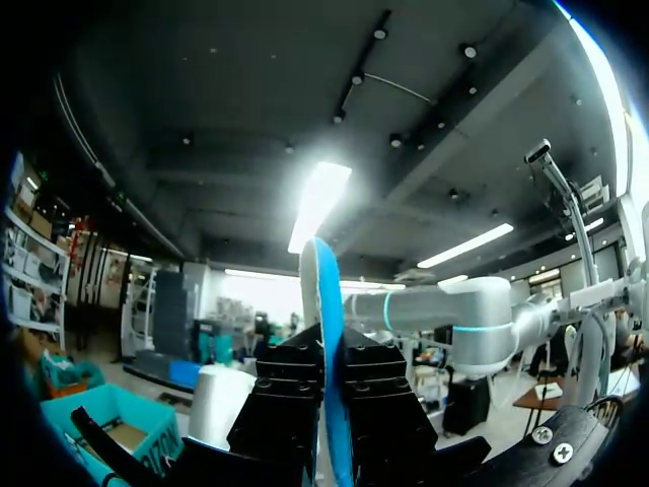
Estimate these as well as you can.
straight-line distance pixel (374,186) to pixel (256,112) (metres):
2.0
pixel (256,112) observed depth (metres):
1.9
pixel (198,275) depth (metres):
5.4
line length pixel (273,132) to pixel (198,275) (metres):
5.0
